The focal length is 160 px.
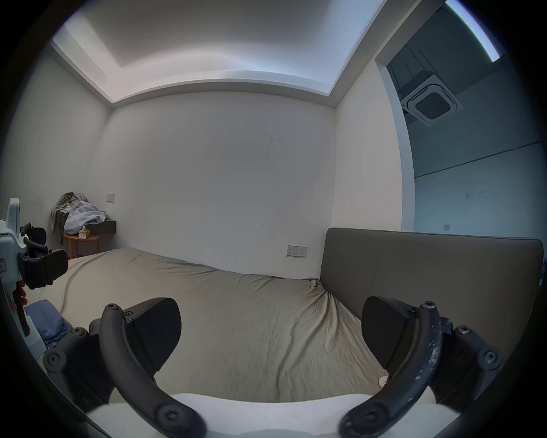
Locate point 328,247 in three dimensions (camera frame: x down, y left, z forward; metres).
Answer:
(0.232, -0.457, 1.285)

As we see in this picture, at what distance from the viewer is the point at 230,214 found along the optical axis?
136.7 cm

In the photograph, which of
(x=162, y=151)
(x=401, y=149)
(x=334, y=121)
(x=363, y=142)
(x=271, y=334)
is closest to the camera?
(x=271, y=334)

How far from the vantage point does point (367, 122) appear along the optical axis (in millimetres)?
911

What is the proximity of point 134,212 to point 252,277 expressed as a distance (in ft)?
4.569

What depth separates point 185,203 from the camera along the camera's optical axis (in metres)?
1.332

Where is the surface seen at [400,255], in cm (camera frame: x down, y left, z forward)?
(14.6, -52.0, 51.6)

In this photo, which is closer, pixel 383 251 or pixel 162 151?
pixel 383 251

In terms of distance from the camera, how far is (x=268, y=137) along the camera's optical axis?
1.412m

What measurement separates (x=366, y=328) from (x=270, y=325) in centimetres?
71.1

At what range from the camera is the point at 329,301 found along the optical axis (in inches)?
37.80

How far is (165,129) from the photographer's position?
131.7 centimetres

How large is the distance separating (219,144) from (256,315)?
4.686 feet

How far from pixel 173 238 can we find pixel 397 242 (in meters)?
1.651

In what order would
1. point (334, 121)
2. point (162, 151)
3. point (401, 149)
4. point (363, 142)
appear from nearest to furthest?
point (401, 149) → point (363, 142) → point (162, 151) → point (334, 121)

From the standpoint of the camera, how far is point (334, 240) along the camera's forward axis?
3.902 feet

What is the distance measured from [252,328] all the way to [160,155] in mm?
1713

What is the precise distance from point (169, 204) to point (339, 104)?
6.649ft

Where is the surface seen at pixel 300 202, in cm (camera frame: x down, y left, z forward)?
(-15.4, -24.3, 142.3)

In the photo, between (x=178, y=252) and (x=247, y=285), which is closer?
(x=247, y=285)

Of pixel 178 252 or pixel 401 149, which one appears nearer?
pixel 401 149

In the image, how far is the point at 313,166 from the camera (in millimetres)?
1441

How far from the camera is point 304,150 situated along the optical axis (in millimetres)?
1438
